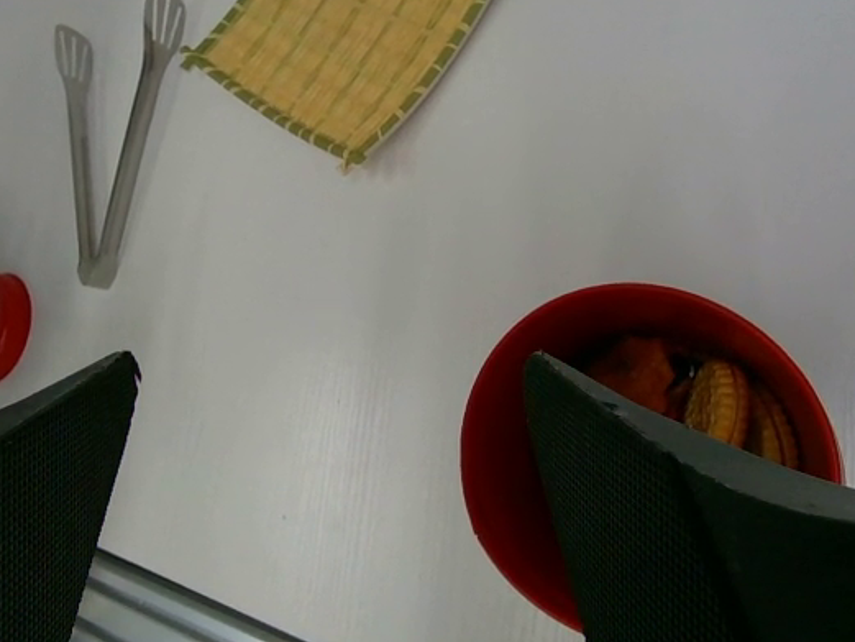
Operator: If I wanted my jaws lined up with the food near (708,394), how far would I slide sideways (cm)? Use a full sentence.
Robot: I need to move sideways to line up with the food near (708,394), and the move is 15.6 centimetres right.
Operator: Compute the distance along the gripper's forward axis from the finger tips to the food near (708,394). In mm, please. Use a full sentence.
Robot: In the gripper's forward direction, the gap from the tips to the food near (708,394) measures 51 millimetres.
